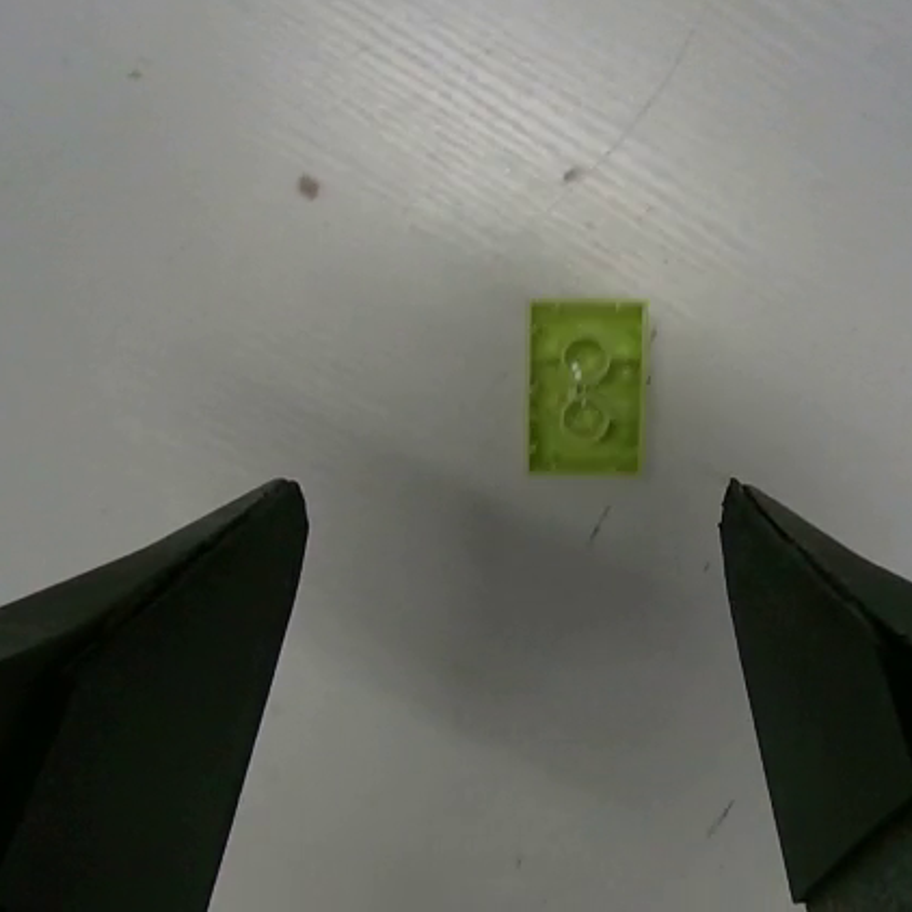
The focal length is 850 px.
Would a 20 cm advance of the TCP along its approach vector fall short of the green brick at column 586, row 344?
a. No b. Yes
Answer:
a
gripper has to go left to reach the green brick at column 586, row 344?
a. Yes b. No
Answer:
b
